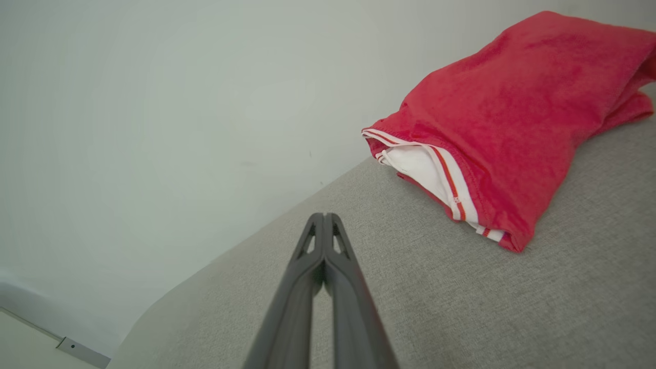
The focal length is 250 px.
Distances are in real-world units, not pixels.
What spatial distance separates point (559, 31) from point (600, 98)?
0.222 feet

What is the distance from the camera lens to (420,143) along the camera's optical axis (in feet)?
0.702

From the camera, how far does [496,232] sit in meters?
0.178

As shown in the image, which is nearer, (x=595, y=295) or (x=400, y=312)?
(x=595, y=295)

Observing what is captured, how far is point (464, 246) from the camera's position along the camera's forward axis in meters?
0.194

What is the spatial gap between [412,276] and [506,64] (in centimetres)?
19.9

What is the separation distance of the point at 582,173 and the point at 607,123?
0.041m

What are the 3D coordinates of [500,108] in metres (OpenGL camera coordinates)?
(0.138, 0.060, -0.196)

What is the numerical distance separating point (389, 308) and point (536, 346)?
3.72 inches

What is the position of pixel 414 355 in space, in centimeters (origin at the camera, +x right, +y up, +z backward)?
(5.8, -11.4, -16.5)

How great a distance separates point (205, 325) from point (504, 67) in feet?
1.547

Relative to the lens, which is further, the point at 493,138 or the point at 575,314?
the point at 493,138

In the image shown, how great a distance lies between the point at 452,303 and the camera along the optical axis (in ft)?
0.563

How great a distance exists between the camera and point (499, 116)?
19.5 cm

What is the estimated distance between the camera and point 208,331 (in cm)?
34.2

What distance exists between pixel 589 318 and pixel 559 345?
0.84 inches

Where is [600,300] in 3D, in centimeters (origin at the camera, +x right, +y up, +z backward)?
(14.6, -6.1, -12.6)

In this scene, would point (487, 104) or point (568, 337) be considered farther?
point (487, 104)

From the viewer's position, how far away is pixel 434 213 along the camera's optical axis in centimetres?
23.6

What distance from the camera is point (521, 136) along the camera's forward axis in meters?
0.180

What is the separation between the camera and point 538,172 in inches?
6.47
